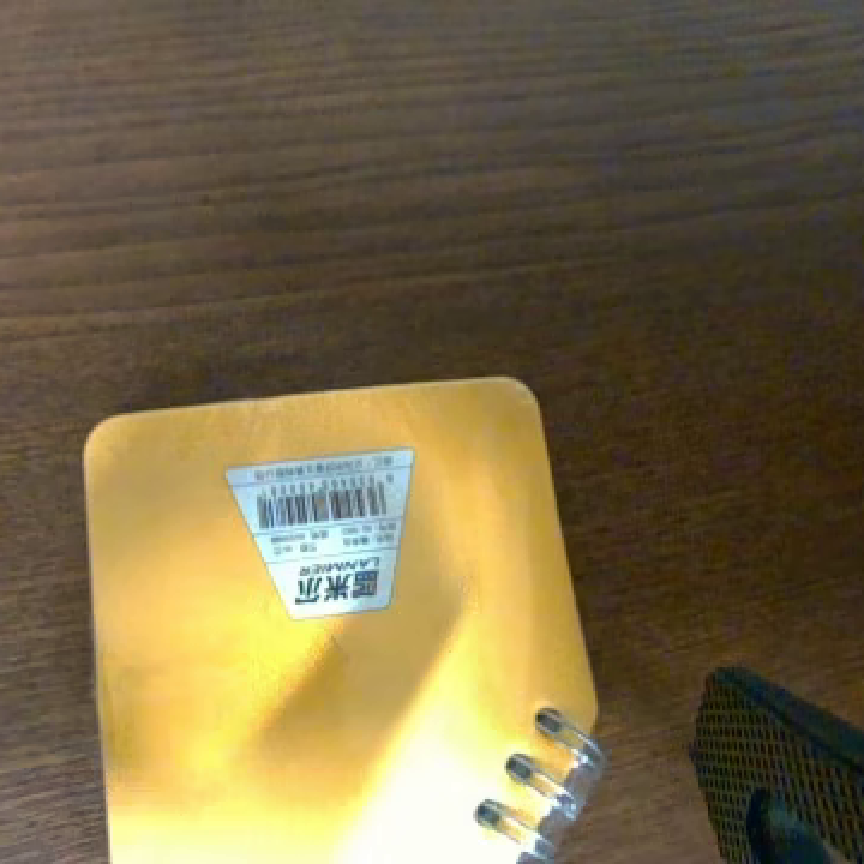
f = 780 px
Given the gripper's current pointing direction, how far ahead of the fingertips is the yellow spiral notebook at <325, 627> in mm? Digits only.

28

